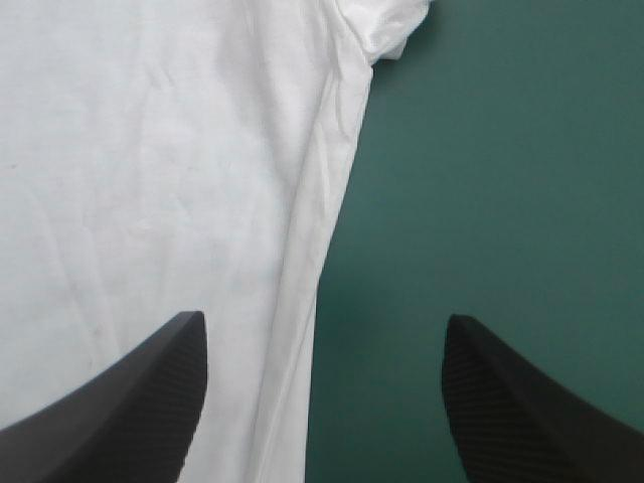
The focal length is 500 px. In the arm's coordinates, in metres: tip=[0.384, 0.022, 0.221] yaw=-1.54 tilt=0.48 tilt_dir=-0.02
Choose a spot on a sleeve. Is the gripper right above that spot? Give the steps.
Sleeve: pixel (380, 24)
Going straight down, the gripper lands at: (315, 310)
Offset right in the picture ≈ 0.033 m
Offset up in the picture ≈ 0.157 m
Picture right, in the arm's axes = (cos(yaw), sin(yaw)) = (cos(-1.54), sin(-1.54)) = (0.031, -1.000)
Picture up, in the arm's axes = (-sin(yaw), cos(yaw)) = (1.000, 0.031)
Move = offset right × picture right + offset up × picture up = 0.033 × (0.031, -1.000) + 0.157 × (1.000, 0.031) = (0.158, -0.028) m
Target = tip + move = (0.384, 0.022) + (0.158, -0.028) = (0.542, -0.006) m
Length of the move = √(0.158² + (-0.028)²) = 0.160 m
Lined up (within 0.02 m)? 0.160 ≥ 0.02, so no
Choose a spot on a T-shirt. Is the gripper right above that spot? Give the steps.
T-shirt: pixel (179, 133)
Going straight down, the gripper lands at: (315, 310)
Offset right in the picture ≈ -0.075 m
Offset up in the picture ≈ 0.092 m
Picture right, in the arm's axes = (cos(yaw), sin(yaw)) = (cos(-1.54), sin(-1.54)) = (0.031, -1.000)
Picture up, in the arm's axes = (-sin(yaw), cos(yaw)) = (1.000, 0.031)
Move = offset right × picture right + offset up × picture up = -0.075 × (0.031, -1.000) + 0.092 × (1.000, 0.031) = (0.090, 0.078) m
Target = tip + move = (0.384, 0.022) + (0.090, 0.078) = (0.474, 0.100) m
Length of the move = √(0.090² + 0.078²) = 0.119 m
Lined up (within 0.02 m)? 0.119 ≥ 0.02, so no
